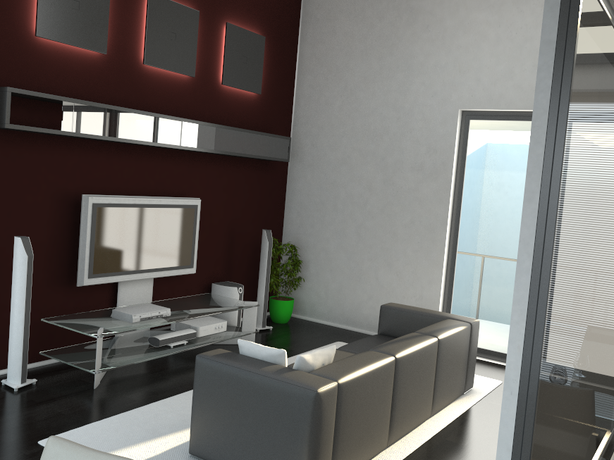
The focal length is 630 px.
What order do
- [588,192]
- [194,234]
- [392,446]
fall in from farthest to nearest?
[194,234] → [392,446] → [588,192]

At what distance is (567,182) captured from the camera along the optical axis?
1.96 metres

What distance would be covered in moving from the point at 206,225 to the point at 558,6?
543 cm

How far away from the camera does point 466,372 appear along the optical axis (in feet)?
18.0

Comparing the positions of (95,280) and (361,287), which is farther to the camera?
(361,287)

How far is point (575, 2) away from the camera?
1.93 m

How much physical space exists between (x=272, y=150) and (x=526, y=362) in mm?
5582

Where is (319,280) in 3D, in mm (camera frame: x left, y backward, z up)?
(-161, -7910, -641)

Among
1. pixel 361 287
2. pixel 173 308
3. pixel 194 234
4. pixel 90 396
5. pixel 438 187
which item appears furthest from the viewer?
pixel 361 287

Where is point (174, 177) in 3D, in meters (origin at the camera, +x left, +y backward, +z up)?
(1.37, -6.52, 0.54)

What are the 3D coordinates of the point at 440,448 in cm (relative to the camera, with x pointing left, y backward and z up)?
(-94, -437, -153)

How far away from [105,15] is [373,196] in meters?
3.54

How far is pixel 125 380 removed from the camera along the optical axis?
5.25m

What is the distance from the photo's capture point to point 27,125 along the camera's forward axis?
16.8 ft

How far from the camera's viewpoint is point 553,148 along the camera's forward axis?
1.98 meters

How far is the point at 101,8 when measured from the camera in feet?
18.0

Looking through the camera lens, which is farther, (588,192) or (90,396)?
(90,396)

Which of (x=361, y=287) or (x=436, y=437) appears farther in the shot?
(x=361, y=287)

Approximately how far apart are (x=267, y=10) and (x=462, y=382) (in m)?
4.79

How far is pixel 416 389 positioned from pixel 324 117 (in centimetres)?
421

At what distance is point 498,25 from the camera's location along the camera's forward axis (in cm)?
658

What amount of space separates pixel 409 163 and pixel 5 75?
422cm

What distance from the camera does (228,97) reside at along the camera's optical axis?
706 centimetres
